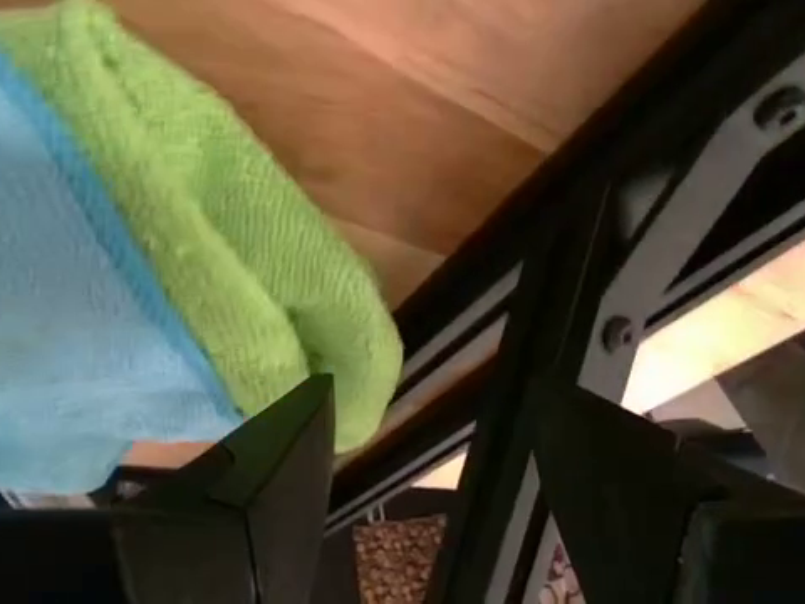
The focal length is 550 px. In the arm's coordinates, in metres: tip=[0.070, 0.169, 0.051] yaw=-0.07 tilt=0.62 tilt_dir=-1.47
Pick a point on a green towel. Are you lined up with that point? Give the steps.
Green towel: at (245, 252)
Spot straight below the gripper: (401, 182)
Error right in the image ≈ -0.037 m
Error up in the image ≈ 0.013 m (as if seen from straight overhead; perspective puts the point's pixel below the landing spot)
Image right, in the arm's axes = (cos(yaw), sin(yaw)) = (cos(-0.07), sin(-0.07)) = (0.998, -0.070)
Image up, in the arm's axes = (-sin(yaw), cos(yaw)) = (0.070, 0.998)
Move = error right · image right + error up · image up = -0.037 · (0.998, -0.070) + 0.013 · (0.070, 0.998) = (-0.036, 0.016) m
New position = tip + move = (0.070, 0.169) + (-0.036, 0.016) = (0.034, 0.185) m
Distance to move = √((-0.036)² + 0.016²) = 0.039 m
Lined up (within 0.02 m)? 0.039 ≥ 0.02, so no
